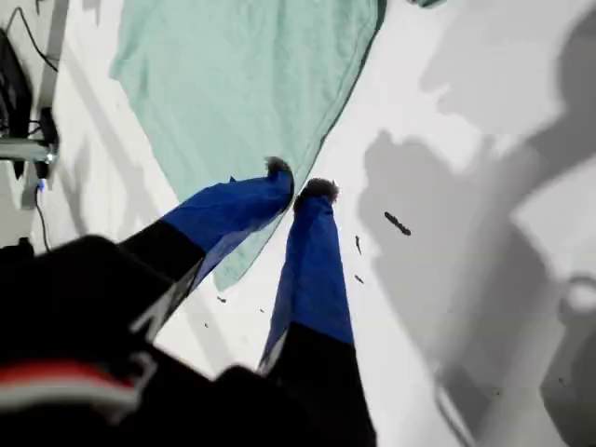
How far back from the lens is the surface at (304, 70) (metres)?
0.247 m

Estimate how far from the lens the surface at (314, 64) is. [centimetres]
24.5 cm

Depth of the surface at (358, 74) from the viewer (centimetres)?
22.6 cm

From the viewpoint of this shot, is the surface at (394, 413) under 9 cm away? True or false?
False

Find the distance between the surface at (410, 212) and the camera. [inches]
8.3 in

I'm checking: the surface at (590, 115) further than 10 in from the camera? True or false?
False

